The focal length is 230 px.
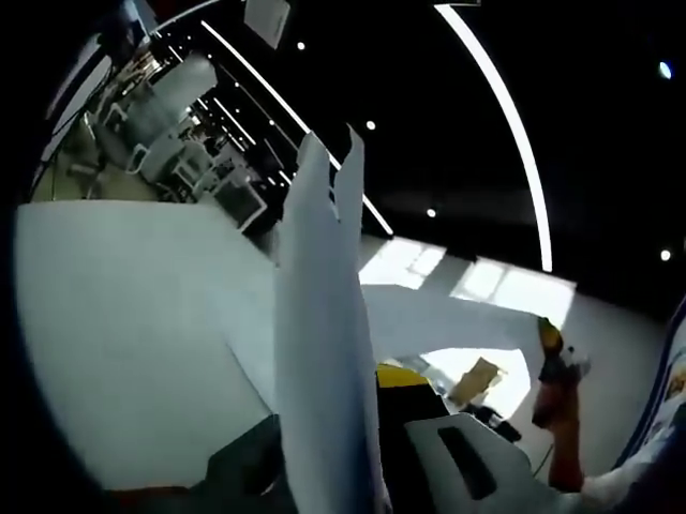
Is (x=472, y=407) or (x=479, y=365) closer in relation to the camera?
(x=472, y=407)

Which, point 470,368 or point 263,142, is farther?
point 263,142

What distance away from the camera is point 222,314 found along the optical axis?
0.726 ft

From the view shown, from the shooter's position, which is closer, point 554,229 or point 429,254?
point 554,229

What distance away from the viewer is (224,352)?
0.539 ft

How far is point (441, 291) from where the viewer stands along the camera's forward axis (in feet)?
10.836

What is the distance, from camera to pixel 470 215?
113.95 inches

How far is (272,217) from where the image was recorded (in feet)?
6.485

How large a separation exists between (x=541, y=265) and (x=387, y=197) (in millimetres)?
2930

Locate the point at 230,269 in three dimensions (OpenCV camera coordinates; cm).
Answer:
(-26.3, 2.3, 39.2)

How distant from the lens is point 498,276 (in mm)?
2825

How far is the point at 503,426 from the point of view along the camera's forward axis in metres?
0.925

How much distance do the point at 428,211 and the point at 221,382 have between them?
341.2 centimetres

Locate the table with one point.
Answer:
(118, 321)

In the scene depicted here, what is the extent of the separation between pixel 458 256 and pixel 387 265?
1505 mm

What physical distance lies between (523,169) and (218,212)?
2498mm

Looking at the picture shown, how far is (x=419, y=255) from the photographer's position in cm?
422.4

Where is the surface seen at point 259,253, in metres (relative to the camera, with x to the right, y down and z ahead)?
(-0.470, -0.021, 0.947)

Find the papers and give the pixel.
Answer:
(322,353)
